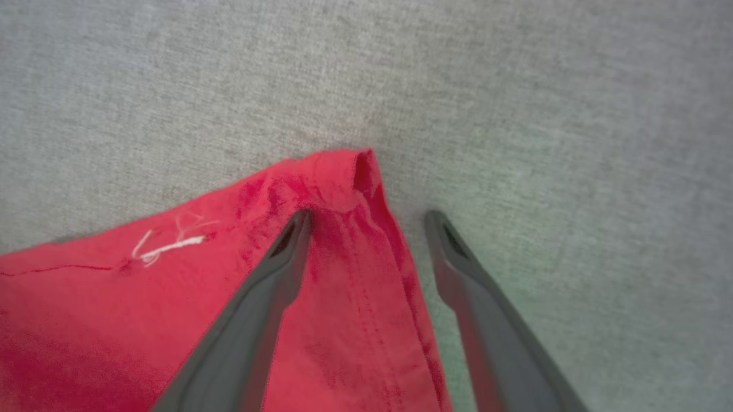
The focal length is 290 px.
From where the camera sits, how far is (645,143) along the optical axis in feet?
0.289

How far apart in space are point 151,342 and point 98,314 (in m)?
0.026

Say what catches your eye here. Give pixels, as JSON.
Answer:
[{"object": "red hem", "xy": [341, 175]}, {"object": "loose white thread", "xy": [170, 247]}]

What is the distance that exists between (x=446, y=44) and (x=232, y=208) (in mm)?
89

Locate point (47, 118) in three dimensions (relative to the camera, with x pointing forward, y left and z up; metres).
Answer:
(0.105, 0.125, 0.034)

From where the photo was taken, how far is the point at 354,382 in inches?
4.23

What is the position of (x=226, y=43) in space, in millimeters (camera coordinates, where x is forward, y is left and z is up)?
(95, 47, 55)

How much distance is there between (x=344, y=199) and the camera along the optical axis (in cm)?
9.3

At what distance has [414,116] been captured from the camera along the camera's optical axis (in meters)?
0.092

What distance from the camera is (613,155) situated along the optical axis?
0.089 meters

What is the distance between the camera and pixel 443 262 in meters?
0.082

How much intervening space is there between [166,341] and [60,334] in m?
0.053

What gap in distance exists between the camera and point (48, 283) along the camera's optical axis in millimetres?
113

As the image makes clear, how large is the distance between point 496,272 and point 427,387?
50 mm

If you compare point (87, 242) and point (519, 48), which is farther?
point (87, 242)

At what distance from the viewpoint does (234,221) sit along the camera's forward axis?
0.101m
